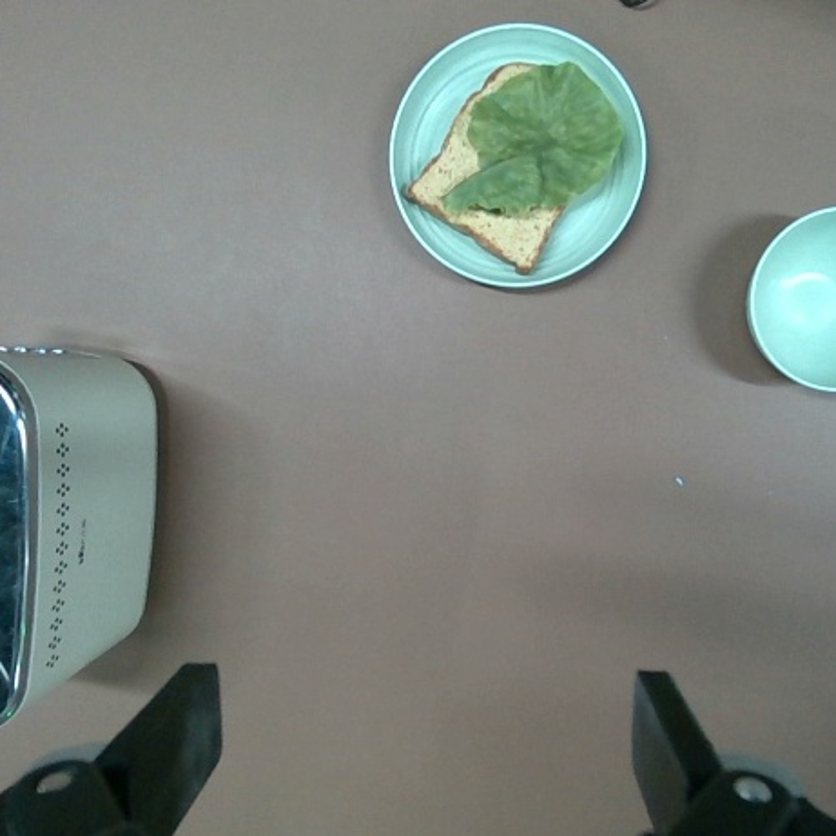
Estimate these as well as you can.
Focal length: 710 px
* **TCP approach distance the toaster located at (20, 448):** 27 cm
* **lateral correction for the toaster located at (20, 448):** Left
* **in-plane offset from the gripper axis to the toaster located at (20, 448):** 27 cm left, 4 cm up
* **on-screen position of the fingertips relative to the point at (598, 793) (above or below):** Above
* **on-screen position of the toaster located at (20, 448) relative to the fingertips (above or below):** Above
